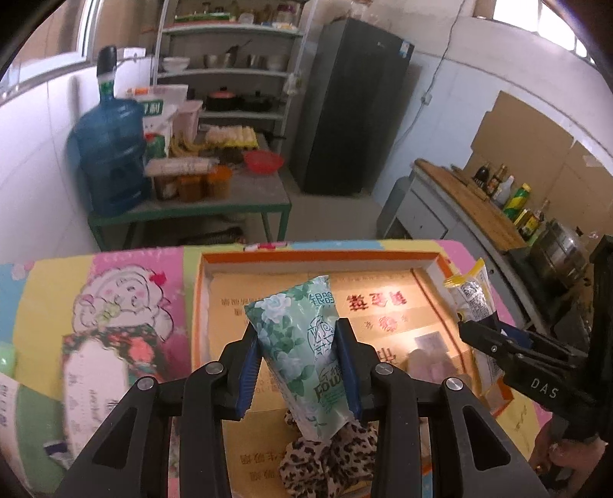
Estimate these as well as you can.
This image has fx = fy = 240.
Given the surface at [437, 179] and the surface at [340, 210], return the one farther from the camera. the surface at [340, 210]
Need the closer of the surface at [401, 344] and the surface at [384, 271] to the camera. the surface at [401, 344]
How far is the surface at [384, 271] away from the surface at [437, 179] (cm)? 80.3 centimetres
What depth does the camera see the surface at [223, 174] at (cm)? 74.2 centimetres
Is the distance from the camera to the surface at [158, 327] smaller than the distance from the camera to the surface at [308, 106]? Return a boolean. true
Measure how far the surface at [223, 174] and the surface at [158, 327] are from each other. In cm, please. 68.3 centimetres
dist the surface at [401, 344] to the surface at [308, 106] (cm)? 189.9 centimetres
